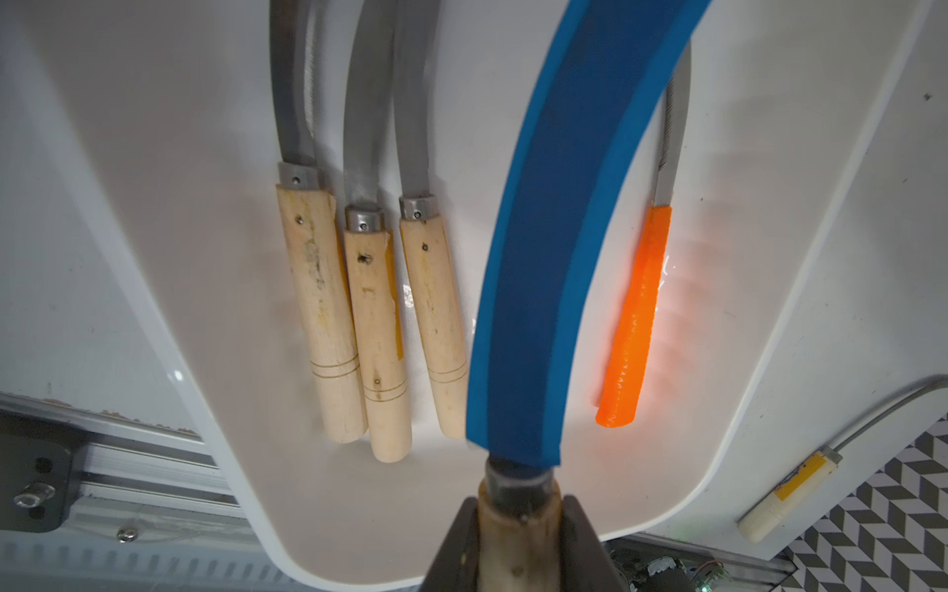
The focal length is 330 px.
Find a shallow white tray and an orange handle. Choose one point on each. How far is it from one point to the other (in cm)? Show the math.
Shallow white tray: at (153, 153), depth ≈ 9.4 cm
Orange handle: at (633, 334), depth ≈ 21.5 cm
Difference in the image plane ≈ 19.2 cm
Depth difference = 21.5 − 9.4 = 12.1 cm
Distance = √(difference in the image plane² + depth difference²) = √(19.2² + 12.1²) = 22.7 cm
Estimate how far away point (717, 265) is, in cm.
17.9
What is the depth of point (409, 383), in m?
0.195
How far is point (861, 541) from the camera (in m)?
0.451
